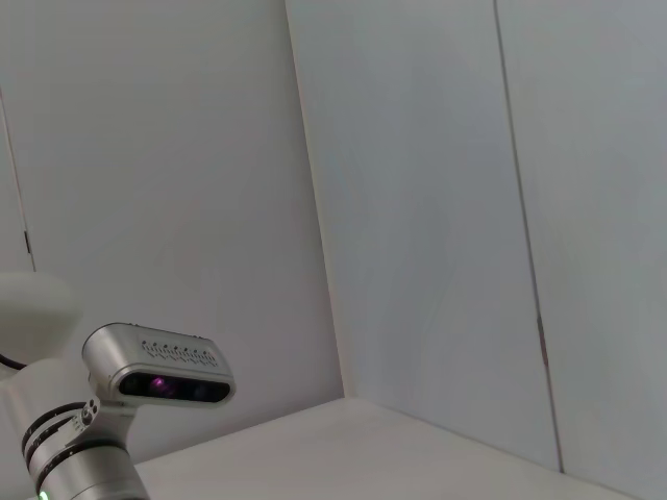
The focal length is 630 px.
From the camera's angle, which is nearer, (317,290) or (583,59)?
(583,59)

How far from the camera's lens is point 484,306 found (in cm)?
59.4

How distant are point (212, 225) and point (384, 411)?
30.9 cm

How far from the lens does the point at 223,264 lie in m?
0.78

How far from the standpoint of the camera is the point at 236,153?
0.78 m

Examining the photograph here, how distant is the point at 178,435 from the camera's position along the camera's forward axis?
2.490ft

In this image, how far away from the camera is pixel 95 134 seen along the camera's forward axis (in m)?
0.70

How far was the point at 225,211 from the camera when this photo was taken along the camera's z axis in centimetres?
77.6

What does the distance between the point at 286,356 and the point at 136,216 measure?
0.26 metres

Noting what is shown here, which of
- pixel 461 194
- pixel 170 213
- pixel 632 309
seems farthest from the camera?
pixel 170 213

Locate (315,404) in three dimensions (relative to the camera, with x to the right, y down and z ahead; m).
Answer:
(-0.034, 0.204, 0.840)

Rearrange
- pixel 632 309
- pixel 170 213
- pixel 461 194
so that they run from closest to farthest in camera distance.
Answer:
pixel 632 309
pixel 461 194
pixel 170 213

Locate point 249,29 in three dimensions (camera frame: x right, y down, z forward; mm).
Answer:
(-113, -276, 788)

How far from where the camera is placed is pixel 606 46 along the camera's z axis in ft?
1.45

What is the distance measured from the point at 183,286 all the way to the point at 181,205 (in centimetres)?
9.7

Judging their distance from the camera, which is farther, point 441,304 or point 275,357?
point 275,357

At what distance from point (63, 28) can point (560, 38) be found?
0.51 meters

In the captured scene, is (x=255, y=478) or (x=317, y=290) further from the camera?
(x=317, y=290)

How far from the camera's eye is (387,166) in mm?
691

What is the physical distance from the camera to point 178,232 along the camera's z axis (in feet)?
2.45

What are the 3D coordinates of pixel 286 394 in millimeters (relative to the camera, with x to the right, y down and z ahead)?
(-71, 186, 822)

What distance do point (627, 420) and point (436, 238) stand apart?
24.5 cm
